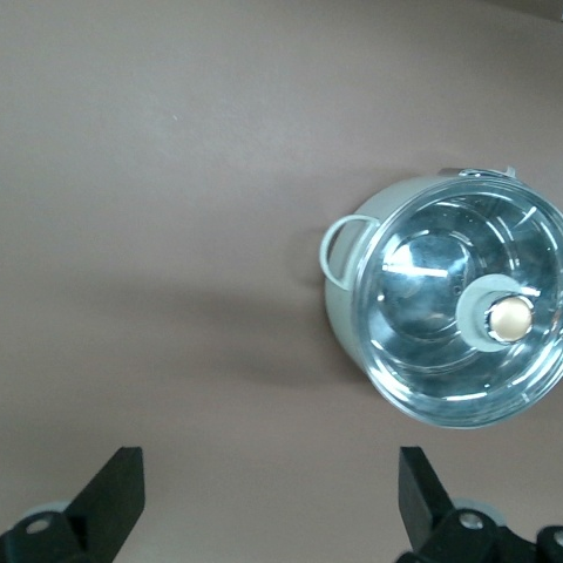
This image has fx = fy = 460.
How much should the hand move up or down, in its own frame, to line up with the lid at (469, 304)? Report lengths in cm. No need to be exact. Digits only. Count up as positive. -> +3
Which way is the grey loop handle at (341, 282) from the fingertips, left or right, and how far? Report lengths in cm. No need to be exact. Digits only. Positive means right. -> +5
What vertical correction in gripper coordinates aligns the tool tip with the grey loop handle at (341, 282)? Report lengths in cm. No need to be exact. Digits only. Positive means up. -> +4
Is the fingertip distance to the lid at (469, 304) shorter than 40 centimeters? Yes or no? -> yes
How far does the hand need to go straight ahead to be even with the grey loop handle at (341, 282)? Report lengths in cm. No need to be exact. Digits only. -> 27
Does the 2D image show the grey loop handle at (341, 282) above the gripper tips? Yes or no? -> yes
